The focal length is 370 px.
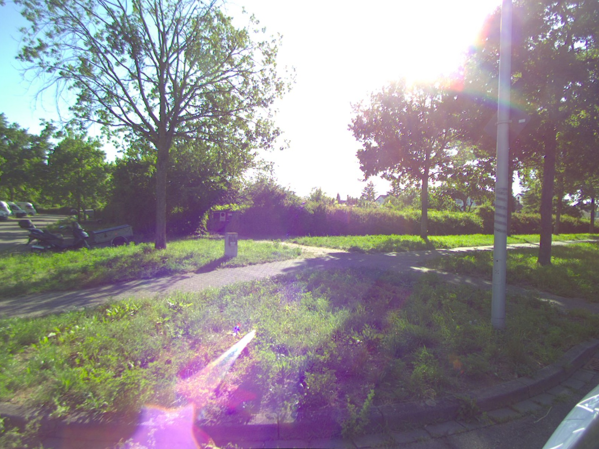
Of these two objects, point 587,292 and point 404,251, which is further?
point 404,251

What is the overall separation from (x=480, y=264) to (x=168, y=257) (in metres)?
8.66

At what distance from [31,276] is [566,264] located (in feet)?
43.5

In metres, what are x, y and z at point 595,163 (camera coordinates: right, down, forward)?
(14.58, -2.89, 18.65)

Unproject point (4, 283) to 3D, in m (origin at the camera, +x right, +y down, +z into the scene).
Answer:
(-6.00, 1.16, 7.42)

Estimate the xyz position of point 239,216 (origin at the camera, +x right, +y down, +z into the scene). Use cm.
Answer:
(-430, -56, 2669)

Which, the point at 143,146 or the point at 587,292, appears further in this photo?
the point at 143,146

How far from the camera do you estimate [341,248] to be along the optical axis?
15252mm

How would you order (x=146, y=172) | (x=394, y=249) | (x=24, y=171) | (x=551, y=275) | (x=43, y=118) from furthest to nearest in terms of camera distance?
(x=24, y=171) > (x=394, y=249) > (x=146, y=172) > (x=43, y=118) > (x=551, y=275)

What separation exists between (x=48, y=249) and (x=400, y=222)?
24.2m

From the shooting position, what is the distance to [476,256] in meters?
12.5

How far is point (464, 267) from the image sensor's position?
10156 mm

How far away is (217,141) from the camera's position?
43.9 feet

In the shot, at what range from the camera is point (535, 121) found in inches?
442

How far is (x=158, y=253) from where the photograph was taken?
10.3 meters

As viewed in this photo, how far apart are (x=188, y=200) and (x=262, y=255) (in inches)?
491

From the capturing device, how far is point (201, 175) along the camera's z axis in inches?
842

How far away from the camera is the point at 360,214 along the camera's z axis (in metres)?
27.8

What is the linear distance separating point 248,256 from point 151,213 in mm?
12863

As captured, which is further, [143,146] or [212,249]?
[143,146]

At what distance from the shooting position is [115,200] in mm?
21051

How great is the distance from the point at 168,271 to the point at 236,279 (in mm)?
1960

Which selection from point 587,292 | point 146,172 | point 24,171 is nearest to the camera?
point 587,292
